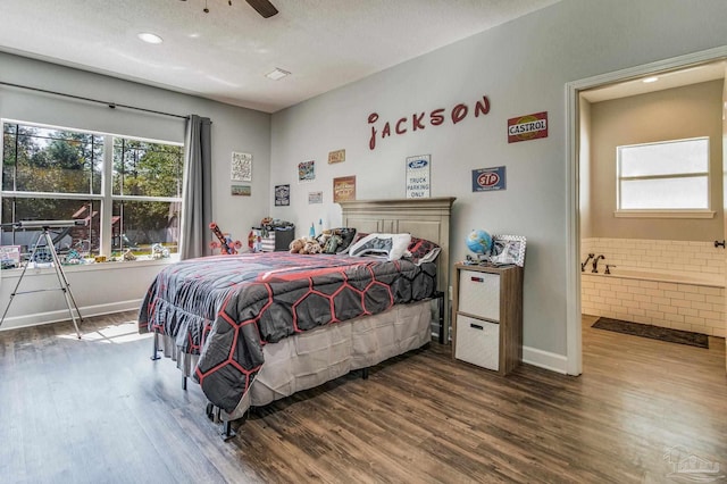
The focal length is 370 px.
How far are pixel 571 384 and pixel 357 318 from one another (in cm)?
153

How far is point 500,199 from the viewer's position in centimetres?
303

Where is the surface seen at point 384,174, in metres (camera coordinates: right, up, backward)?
(0.22, 0.72, -3.91)

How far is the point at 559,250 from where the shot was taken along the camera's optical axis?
271 cm

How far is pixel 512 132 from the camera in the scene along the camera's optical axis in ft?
9.66

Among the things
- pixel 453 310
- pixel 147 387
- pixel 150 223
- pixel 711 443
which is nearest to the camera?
pixel 711 443

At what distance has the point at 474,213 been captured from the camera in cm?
320

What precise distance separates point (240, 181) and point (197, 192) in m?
0.71

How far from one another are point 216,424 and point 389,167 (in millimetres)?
2796

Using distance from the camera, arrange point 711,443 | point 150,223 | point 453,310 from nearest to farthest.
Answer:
point 711,443
point 453,310
point 150,223

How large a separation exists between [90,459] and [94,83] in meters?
3.99

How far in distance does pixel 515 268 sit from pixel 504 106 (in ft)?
4.36

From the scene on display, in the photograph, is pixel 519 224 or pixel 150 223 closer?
pixel 519 224

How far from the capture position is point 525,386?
2465 mm

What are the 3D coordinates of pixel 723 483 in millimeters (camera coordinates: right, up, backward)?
(1501, -1008, -1533)

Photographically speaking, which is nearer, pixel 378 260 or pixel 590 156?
pixel 378 260

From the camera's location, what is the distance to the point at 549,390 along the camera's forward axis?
7.92ft

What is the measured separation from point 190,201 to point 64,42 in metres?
1.91

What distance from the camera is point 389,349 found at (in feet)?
9.28

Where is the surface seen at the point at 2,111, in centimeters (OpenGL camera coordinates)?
(-348, 126, -354)

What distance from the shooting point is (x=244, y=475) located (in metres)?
1.59

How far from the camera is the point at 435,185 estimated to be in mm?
3471

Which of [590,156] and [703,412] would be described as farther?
[590,156]
